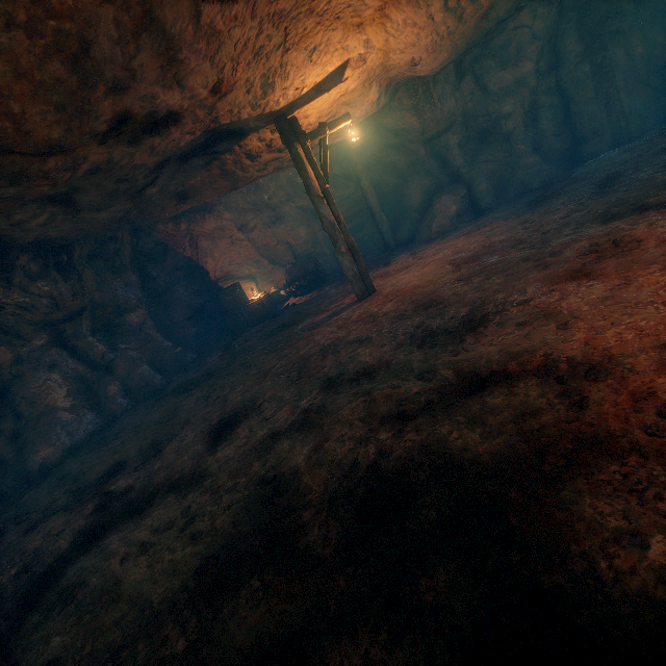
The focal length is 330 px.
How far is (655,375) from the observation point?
2.63 meters

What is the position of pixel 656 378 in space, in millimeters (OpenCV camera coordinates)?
(2505, 351, 2582)

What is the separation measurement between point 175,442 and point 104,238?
7.89 meters

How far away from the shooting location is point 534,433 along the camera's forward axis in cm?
269

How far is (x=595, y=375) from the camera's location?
292 centimetres

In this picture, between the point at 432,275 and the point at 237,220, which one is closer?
the point at 432,275

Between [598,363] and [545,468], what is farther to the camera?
[598,363]

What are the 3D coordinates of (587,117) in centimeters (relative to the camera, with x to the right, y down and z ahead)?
(872, -740, 1141)

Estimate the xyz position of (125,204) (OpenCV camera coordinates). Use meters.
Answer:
(-4.74, -2.93, 7.60)

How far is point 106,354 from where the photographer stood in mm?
10414

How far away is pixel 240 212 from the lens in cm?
1570

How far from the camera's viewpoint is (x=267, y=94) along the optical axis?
6.57 m

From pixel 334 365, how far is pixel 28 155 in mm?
5005

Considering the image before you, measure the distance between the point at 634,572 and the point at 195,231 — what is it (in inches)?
633

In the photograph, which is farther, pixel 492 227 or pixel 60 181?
pixel 492 227

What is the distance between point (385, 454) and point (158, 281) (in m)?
14.1

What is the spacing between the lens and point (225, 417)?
591 centimetres

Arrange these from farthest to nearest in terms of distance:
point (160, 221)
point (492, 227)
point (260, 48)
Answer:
point (160, 221), point (492, 227), point (260, 48)

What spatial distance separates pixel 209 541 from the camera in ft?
10.6

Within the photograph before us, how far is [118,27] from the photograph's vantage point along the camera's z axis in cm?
360

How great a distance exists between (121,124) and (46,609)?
20.2 feet

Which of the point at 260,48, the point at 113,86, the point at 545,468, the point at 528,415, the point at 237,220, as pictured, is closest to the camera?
the point at 545,468

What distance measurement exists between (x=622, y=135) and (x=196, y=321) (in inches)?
686
